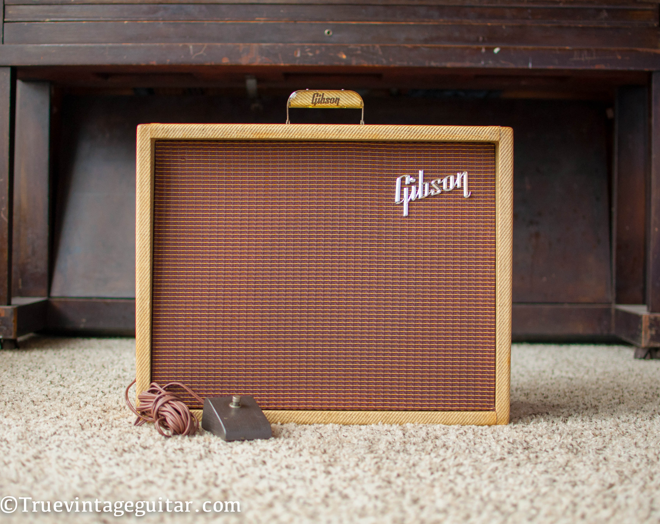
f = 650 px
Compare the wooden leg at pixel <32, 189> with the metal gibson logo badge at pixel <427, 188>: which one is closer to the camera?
The metal gibson logo badge is closer to the camera.

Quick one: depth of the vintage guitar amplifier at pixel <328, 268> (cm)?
Maybe 90.3 centimeters.

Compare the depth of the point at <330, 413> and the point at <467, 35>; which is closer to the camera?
The point at <330, 413> is the nearer one.

